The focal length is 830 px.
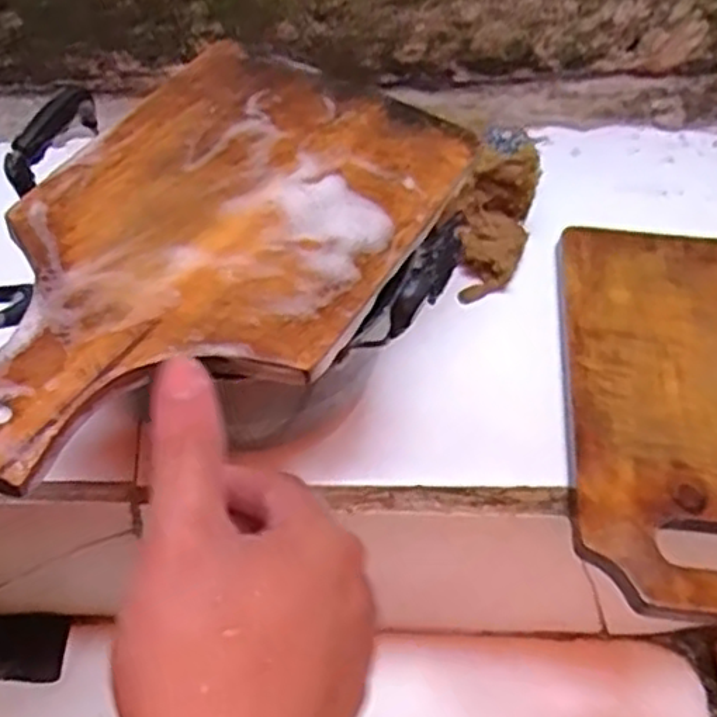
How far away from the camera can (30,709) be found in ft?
1.761

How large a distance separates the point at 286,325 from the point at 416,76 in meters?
0.343

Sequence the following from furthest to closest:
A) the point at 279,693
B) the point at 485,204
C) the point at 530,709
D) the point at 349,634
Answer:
the point at 530,709 → the point at 485,204 → the point at 349,634 → the point at 279,693

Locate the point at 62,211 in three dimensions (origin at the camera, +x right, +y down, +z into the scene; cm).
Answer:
(-13.7, -6.7, 37.3)

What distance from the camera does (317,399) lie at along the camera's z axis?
42.1 cm

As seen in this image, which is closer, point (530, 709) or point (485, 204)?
point (485, 204)

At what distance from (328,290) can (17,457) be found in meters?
0.152

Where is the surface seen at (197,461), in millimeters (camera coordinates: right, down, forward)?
(-49, 32, 245)

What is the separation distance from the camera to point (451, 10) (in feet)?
1.955

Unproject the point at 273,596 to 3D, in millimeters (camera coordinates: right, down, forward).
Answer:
(-25, 69, 232)

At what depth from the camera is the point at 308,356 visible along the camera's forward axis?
342mm

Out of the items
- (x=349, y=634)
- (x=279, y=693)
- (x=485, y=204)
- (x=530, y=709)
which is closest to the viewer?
(x=279, y=693)

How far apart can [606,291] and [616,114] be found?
176 mm

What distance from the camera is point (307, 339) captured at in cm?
34.8

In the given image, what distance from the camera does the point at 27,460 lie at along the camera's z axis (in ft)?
0.939

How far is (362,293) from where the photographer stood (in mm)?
371

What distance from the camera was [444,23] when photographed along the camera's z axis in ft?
1.975

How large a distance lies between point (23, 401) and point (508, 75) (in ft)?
1.513

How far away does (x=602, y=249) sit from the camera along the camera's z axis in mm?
540

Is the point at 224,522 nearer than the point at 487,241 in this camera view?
Yes

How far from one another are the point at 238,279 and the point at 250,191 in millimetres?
59

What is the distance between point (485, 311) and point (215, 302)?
0.228m

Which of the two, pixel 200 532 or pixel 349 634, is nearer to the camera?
pixel 200 532
